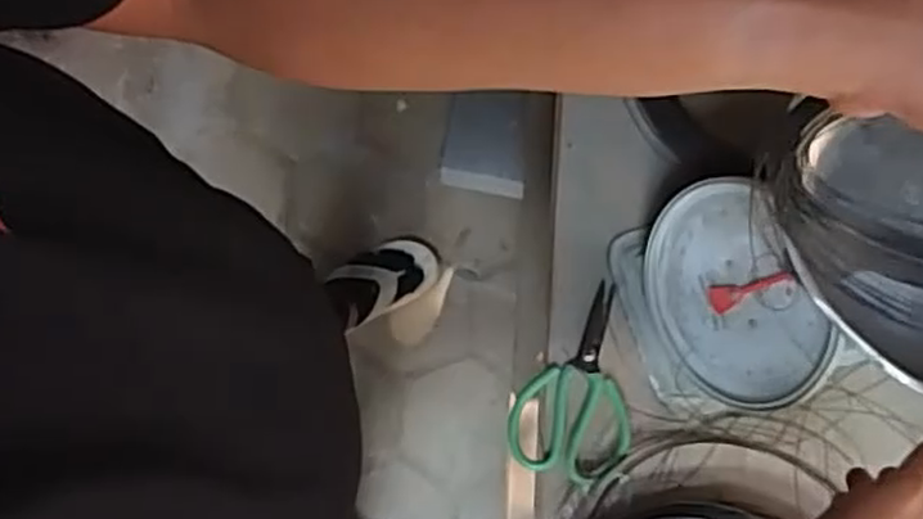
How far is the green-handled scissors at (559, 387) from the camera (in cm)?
77.7
